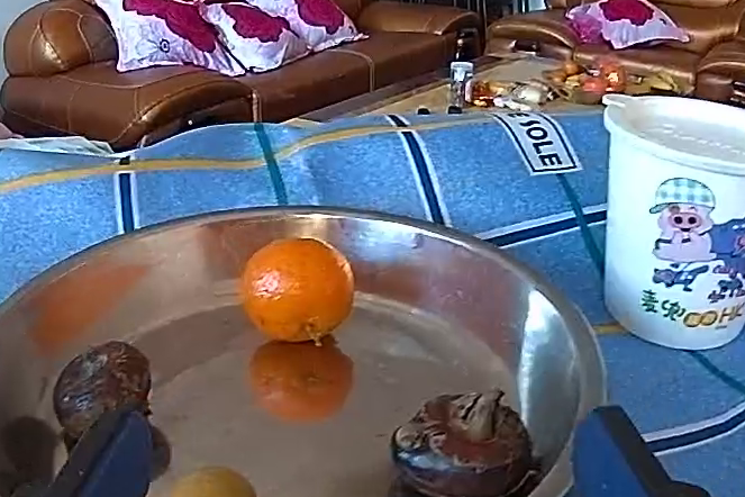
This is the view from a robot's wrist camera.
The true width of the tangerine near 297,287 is 49 mm.
